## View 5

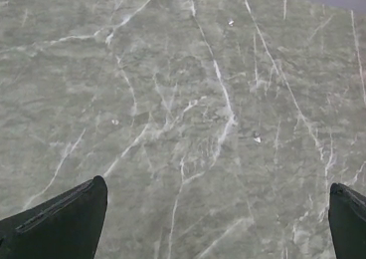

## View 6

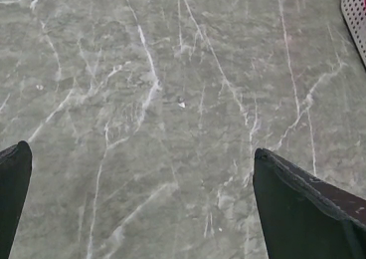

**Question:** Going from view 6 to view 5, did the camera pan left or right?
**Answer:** left

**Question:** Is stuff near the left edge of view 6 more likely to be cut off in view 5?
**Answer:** no

